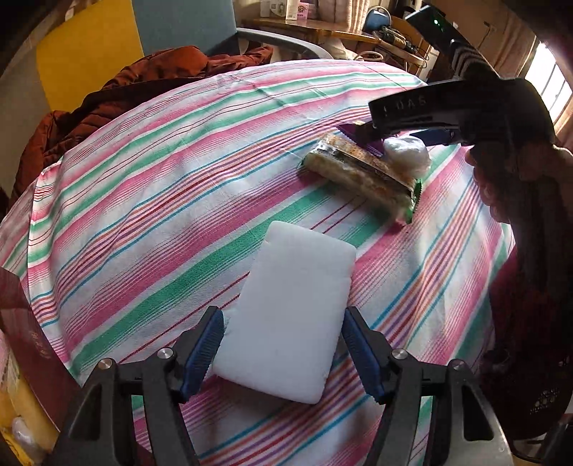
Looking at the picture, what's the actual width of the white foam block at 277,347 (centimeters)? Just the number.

5.5

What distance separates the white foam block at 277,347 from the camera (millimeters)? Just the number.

100

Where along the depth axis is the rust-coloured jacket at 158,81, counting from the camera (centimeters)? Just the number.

25.8

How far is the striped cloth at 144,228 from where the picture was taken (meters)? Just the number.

0.143

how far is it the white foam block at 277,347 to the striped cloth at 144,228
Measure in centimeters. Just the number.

12.7

